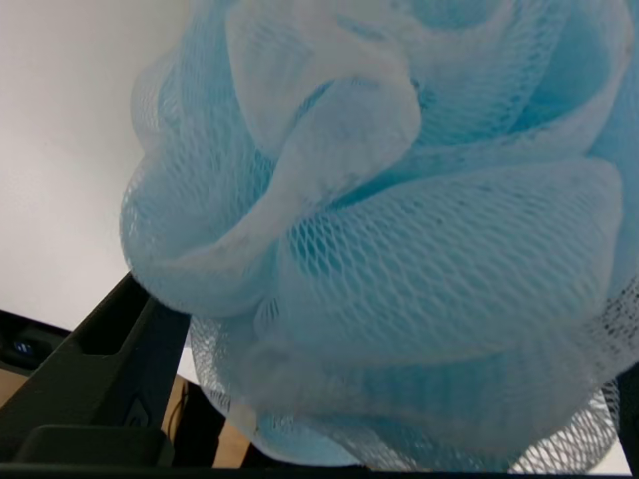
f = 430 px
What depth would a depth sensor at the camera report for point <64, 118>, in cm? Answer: 18
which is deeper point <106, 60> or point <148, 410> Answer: point <106, 60>
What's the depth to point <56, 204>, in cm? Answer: 21
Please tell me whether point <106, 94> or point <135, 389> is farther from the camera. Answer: point <106, 94>
